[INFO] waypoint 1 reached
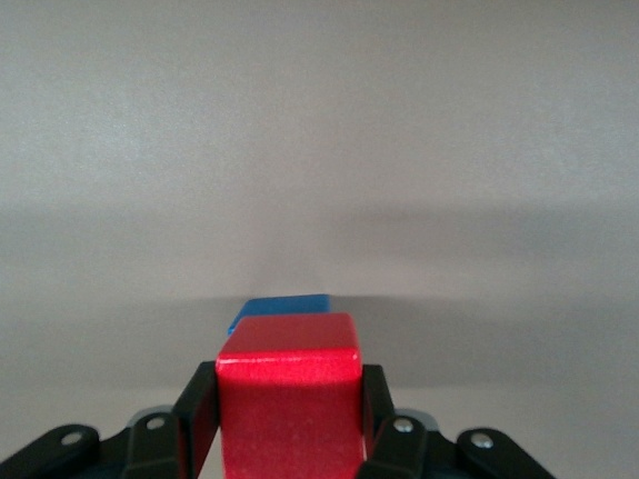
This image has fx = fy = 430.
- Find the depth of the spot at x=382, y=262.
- approx. 24.6 cm
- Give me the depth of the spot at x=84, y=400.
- approx. 26.2 cm
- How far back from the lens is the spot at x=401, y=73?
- approx. 23.1 cm
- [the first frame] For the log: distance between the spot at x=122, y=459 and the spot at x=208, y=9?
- approx. 21.7 cm
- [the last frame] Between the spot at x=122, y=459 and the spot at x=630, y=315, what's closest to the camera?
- the spot at x=122, y=459
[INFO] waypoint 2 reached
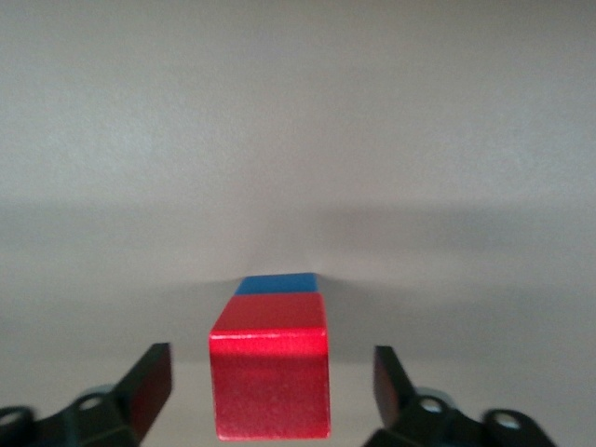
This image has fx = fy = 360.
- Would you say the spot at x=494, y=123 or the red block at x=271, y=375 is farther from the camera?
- the spot at x=494, y=123
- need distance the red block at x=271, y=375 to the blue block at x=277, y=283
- approx. 7.4 cm
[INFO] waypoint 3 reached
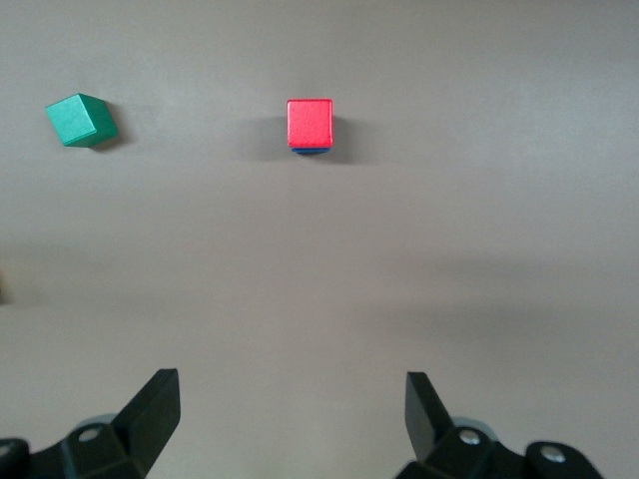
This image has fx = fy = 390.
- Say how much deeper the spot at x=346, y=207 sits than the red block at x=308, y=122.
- approx. 10.7 cm
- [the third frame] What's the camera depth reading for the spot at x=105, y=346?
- approx. 57.3 cm
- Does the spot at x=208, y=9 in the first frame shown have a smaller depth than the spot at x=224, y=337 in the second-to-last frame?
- nope
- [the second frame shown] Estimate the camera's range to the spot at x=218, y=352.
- approx. 15.1 cm
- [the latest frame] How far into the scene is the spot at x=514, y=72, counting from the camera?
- approx. 49.1 cm
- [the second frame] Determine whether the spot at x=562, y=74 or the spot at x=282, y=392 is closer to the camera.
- the spot at x=282, y=392
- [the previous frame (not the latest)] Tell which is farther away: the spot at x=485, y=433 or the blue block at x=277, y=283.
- the blue block at x=277, y=283
